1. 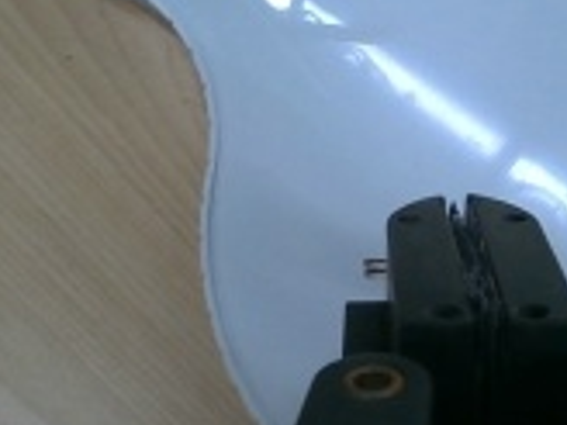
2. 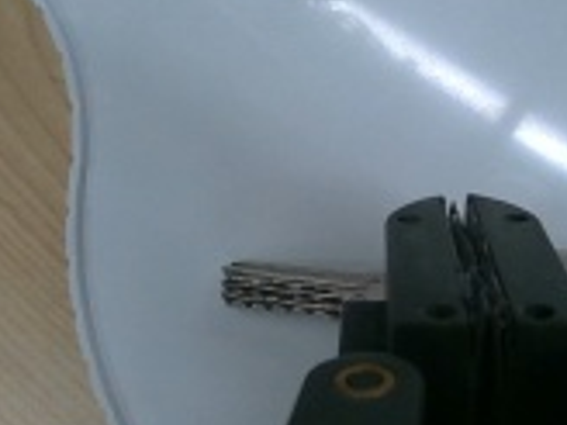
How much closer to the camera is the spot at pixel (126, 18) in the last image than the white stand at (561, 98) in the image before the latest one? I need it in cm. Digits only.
3.0
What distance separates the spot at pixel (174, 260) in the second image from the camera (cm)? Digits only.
15.0
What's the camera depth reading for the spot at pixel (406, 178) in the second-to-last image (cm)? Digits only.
19.3
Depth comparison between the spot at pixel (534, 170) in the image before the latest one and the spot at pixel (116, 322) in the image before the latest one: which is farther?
spot at pixel (116, 322) in the image before the latest one
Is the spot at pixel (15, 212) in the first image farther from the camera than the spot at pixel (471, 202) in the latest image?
Yep
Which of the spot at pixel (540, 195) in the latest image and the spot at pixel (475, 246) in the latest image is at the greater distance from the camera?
spot at pixel (540, 195) in the latest image
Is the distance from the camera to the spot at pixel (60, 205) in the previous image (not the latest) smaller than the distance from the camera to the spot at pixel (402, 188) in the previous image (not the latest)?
Nope
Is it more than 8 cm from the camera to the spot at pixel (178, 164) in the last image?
Yep
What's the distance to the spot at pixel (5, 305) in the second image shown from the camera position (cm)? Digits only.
17.2
